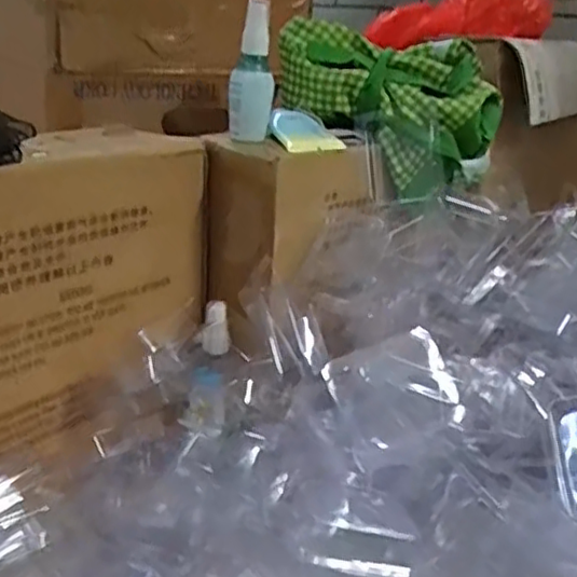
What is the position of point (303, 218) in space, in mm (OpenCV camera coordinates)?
(13, -62, 635)

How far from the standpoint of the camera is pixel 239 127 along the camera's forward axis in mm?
660

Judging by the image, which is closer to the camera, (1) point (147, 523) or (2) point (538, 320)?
(1) point (147, 523)

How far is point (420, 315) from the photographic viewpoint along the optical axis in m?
0.588

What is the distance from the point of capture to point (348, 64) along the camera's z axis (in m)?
0.705

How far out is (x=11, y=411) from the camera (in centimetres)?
54.6

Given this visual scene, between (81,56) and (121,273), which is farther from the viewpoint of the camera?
(81,56)

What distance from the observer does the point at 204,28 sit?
0.825 metres

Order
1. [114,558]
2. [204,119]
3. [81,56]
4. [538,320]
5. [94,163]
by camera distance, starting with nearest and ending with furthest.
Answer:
[114,558], [94,163], [538,320], [81,56], [204,119]

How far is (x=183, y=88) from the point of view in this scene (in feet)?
2.739

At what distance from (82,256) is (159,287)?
85 millimetres

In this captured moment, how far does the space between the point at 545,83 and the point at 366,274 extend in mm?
312

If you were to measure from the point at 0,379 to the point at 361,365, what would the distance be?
0.869ft

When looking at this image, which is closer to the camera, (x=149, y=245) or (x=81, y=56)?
(x=149, y=245)

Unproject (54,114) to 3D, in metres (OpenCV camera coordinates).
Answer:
(-0.252, -0.187, 0.776)

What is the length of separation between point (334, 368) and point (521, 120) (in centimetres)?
38.3

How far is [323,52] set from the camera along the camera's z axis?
70.6 centimetres

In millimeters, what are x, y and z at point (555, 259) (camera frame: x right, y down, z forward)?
(228, -25, 616)

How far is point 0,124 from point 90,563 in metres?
0.302

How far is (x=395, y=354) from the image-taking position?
53.6cm

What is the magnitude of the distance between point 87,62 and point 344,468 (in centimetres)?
50.8

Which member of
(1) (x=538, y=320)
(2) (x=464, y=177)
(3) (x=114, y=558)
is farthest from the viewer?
(2) (x=464, y=177)

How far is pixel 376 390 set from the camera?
52.9cm
